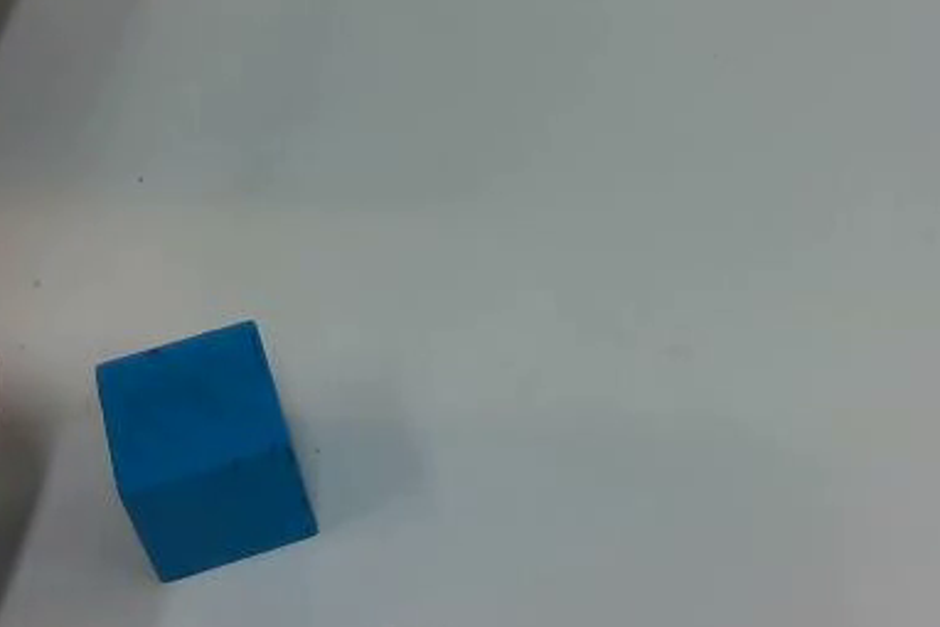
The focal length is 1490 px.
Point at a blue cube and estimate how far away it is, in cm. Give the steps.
Pixel: (203, 451)
Edges: (168, 344), (234, 561)
Span in the image = √((234 - 168)² + (561 - 344)²) = 227 px
Physical span ≈ 6.7 cm
Distance from the camera = focal length × physical span / span in the image = 1490 × 6.7 / 227 = 44.0 cm
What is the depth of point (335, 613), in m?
0.434
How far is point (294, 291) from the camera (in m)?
0.517
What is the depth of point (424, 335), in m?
0.500
